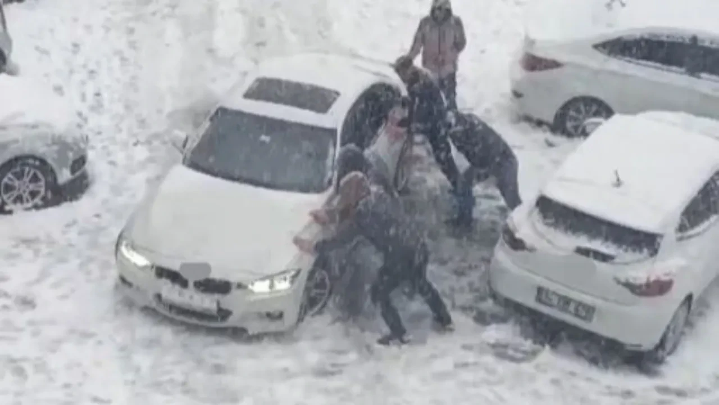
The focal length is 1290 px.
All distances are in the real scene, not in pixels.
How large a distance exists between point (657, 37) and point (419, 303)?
4.73m

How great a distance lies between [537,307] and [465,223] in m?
2.12

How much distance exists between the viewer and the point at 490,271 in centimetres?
1105

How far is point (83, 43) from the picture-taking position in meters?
16.3

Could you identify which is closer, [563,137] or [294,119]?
[294,119]

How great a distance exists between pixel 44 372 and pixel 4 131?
3007 millimetres

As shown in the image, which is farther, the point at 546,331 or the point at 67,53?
the point at 67,53

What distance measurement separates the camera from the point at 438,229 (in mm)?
12648

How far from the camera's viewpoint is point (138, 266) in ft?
34.5

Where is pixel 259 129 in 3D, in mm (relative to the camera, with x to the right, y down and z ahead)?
(-903, -655, 11602)

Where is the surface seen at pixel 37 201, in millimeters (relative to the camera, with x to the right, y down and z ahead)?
(-3115, -8, 12477)

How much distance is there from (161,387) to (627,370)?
3883 mm

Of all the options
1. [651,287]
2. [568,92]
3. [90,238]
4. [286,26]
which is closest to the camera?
[651,287]

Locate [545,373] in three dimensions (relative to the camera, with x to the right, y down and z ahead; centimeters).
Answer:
(154, 142, 1067)

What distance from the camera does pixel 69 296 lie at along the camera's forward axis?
11203 millimetres

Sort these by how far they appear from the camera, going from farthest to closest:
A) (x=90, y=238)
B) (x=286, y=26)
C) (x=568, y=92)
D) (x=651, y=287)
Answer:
(x=286, y=26)
(x=568, y=92)
(x=90, y=238)
(x=651, y=287)

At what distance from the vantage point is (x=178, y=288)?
34.0 ft

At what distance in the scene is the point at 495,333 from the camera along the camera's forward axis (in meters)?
11.1

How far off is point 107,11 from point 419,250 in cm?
825

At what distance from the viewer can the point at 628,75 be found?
14258 mm

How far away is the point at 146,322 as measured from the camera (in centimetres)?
1088

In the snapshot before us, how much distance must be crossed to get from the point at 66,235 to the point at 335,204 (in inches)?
110

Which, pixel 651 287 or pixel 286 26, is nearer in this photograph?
pixel 651 287
